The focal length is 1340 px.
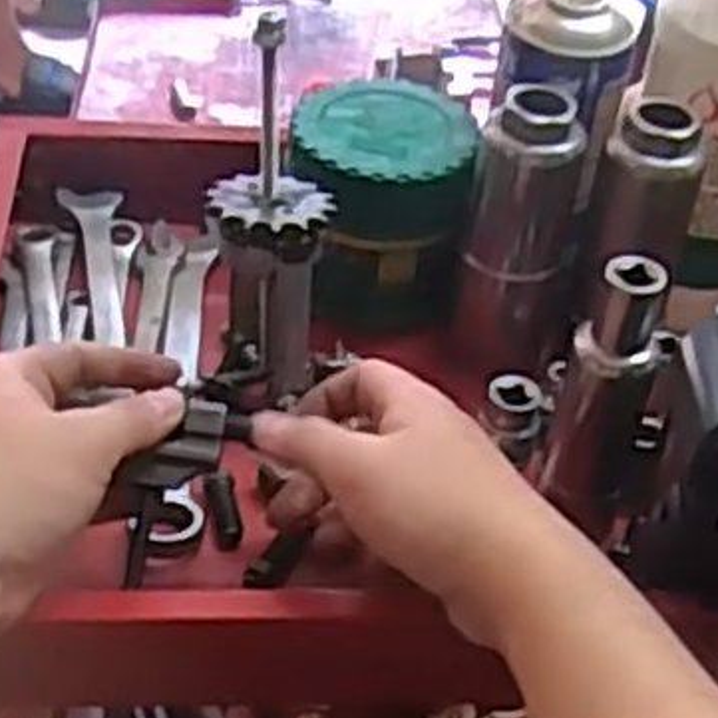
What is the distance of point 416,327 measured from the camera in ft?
2.354

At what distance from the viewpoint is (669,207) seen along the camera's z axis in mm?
646

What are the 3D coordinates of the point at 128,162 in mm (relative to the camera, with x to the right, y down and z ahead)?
(-136, -115, 800)

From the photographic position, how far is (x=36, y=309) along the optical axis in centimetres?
70.4

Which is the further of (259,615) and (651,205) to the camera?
(651,205)

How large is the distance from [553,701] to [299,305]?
0.878ft

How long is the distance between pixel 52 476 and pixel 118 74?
1626 mm

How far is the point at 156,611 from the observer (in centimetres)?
53.8

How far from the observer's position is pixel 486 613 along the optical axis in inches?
18.17

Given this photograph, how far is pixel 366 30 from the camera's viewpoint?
217.2cm

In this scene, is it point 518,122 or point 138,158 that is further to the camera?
point 138,158

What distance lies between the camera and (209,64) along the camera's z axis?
204.8 centimetres

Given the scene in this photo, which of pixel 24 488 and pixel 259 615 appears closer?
pixel 24 488

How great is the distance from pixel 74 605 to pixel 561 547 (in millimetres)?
196

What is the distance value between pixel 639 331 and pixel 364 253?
18.5cm

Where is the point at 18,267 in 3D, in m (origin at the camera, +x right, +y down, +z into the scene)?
(-0.185, -0.049, 0.734)

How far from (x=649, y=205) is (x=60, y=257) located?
1.057 feet

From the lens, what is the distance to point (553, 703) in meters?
0.419

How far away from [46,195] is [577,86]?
31.1 cm

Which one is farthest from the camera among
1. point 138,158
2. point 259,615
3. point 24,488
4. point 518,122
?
point 138,158

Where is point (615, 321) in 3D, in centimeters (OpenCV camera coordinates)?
(10.7, -1.5, 55.8)

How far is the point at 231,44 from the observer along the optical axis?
2.082 metres

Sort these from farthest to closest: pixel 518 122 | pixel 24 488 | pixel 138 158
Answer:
1. pixel 138 158
2. pixel 518 122
3. pixel 24 488
